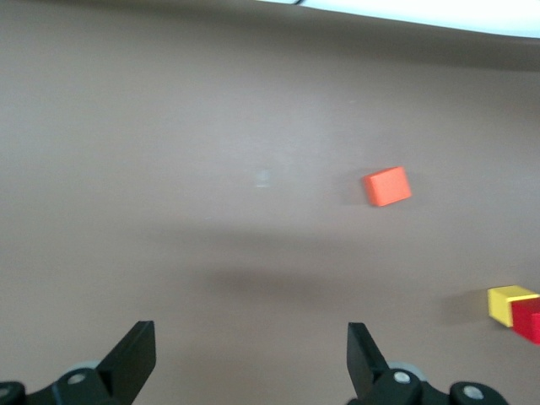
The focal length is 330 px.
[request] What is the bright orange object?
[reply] Cube
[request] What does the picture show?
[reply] An orange cube, a yellow block and a red block sit on a grey surface, with two black gripper fingers at the bottom edge.
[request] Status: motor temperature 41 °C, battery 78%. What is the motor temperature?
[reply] 41 °C
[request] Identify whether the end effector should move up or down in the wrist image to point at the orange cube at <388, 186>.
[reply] Up
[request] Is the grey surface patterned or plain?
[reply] It is mostly plain, with soft shadows and a small pale mark.
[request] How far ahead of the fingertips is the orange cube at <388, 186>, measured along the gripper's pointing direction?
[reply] 34 cm
